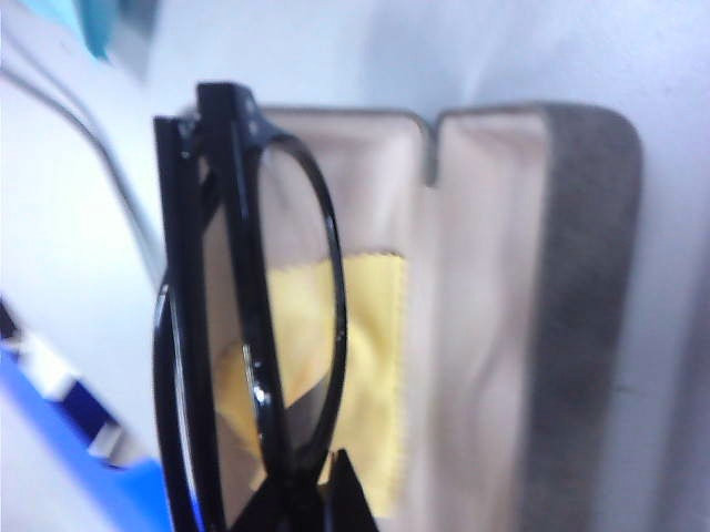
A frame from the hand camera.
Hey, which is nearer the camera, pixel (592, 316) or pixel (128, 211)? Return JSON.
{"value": "pixel (592, 316)"}
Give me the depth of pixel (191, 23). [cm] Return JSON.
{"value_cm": 17.9}
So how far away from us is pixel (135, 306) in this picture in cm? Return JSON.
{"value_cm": 24.2}
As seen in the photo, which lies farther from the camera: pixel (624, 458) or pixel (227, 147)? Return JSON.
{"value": "pixel (624, 458)"}
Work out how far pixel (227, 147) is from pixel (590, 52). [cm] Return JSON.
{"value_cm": 8.7}
